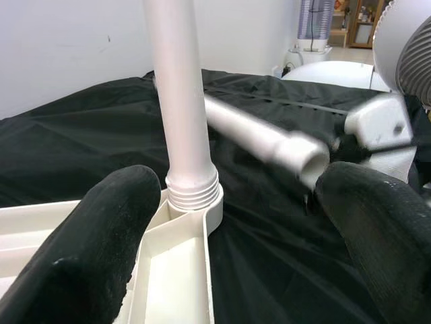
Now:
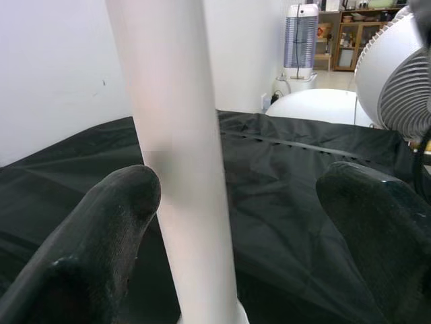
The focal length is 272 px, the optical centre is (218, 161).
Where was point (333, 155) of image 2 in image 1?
[345, 116]
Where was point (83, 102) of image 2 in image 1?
[88, 55]
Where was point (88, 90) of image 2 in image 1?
[93, 43]
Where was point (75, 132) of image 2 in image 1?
[80, 87]
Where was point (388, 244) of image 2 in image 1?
on the gripper
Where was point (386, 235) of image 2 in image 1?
on the gripper
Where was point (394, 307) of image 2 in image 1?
on the gripper
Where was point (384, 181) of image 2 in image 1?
on the gripper
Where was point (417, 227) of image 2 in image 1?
on the gripper
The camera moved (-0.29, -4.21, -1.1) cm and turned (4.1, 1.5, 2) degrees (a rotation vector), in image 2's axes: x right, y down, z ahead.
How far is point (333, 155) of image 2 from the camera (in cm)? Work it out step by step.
In image 1: (345, 116)
Lens distortion: small
With the camera's turn undone = (345, 116) rotated by (-4.1, -1.5, -2) degrees = (334, 132)
Shift in y = 132 - 155 = -23 px
Pixels from centre = 132 - 161 = -29 px
Depth = (focal length * move down - pixels from centre * move ahead) / shift = (272 * (-4.21) - (-29) * (-1.1)) / (-23) = (-1145.12 - 31.9) / (-23) = -1177.02 / (-23) = 51.2 cm
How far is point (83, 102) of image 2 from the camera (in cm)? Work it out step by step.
In image 1: (88, 55)
Lens distortion: small
With the camera's turn undone = (88, 55) rotated by (-4.1, -1.5, -2) degrees = (79, 80)
Shift in y = 80 - 102 = -22 px
Pixels from centre = 80 - 161 = -81 px
Depth = (focal length * move down - pixels from centre * move ahead) / shift = (272 * (-4.21) - (-81) * (-1.1)) / (-22) = (-1145.12 - 89.1) / (-22) = -1234.22 / (-22) = 56.1 cm
